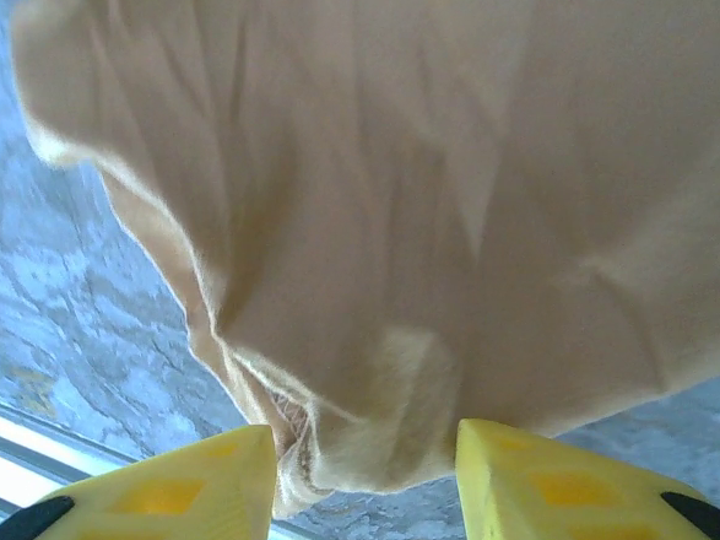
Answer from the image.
depth check: the point at 80,460 beyond the point at 542,103? Write 1 for yes and 0 for no. 1
whether the point at 21,304 is farther from the viewer than the point at 638,481
Write 1 for yes and 0 for no. 1
What's the camera depth reading for the point at 465,134? Give it in millimetres. Tell me briefly. About 86 mm from the camera.
Find the distance between the point at 396,350 and the camera. Give it in millimetres. Answer in a sentence. It's roughly 92 mm from the lens.
How distant is the point at 80,460 from the point at 638,481? Give it in millimetres. Tell me briefly. Looks like 152 mm.
How far from the camera would you say the point at 352,398 is? Give it in millimetres. Answer in a sentence. The camera is 92 mm from the point at 352,398.
What's the straight distance from the point at 352,398 over to the point at 465,134? Give it in millimetres. Tell me briefly. Just about 53 mm.
